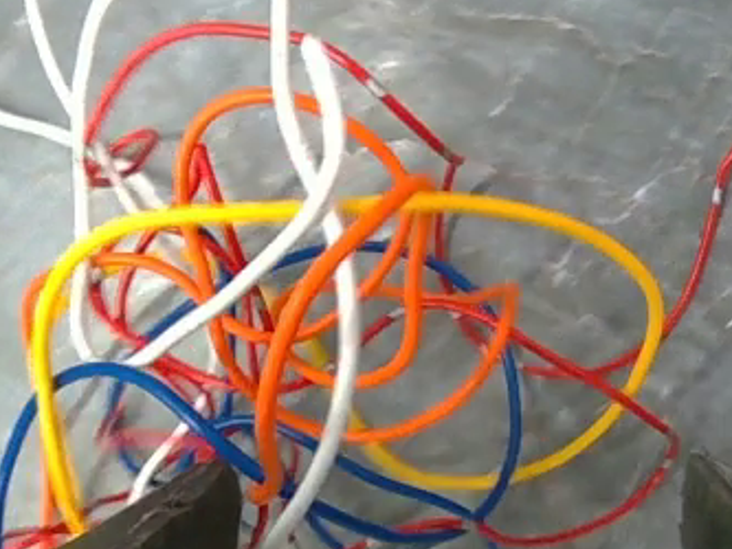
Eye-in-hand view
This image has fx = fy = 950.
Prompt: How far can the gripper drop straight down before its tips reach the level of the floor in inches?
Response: 0.8 inches

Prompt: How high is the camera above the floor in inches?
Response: 6.4 inches

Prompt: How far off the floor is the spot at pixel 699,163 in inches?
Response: 0.0 inches

